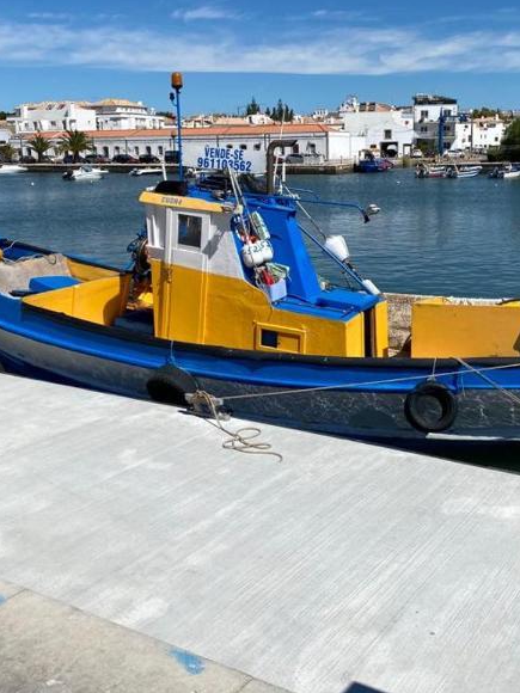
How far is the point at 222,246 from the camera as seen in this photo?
8.95 metres

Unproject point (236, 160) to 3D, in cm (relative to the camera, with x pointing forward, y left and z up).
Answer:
(914, 30, 238)

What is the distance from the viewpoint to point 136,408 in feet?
25.1

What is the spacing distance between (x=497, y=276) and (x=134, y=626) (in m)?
21.1

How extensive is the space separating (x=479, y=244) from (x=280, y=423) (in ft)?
79.4

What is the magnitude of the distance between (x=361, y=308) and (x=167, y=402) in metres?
2.68

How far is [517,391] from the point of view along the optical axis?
306 inches

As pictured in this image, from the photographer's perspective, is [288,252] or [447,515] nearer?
[447,515]

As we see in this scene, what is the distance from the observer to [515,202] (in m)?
50.6

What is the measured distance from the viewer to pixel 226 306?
9.16 meters

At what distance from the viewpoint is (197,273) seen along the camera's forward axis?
30.3ft

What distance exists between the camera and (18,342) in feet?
35.4

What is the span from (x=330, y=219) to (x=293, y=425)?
110 ft

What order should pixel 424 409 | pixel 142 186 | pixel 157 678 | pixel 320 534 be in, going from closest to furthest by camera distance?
1. pixel 157 678
2. pixel 320 534
3. pixel 424 409
4. pixel 142 186

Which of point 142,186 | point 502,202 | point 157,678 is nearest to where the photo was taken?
point 157,678

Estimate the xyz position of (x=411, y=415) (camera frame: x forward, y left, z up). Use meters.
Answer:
(8.09, -1.71, -0.77)

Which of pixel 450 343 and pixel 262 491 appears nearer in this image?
pixel 262 491

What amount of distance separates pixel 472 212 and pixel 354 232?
43.3 ft

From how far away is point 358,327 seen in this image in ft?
28.8

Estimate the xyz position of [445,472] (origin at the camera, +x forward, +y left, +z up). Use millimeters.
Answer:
(6048, -1553, -1050)

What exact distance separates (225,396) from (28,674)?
552 cm

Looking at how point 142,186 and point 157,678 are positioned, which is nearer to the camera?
point 157,678

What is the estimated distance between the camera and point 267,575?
4.61m
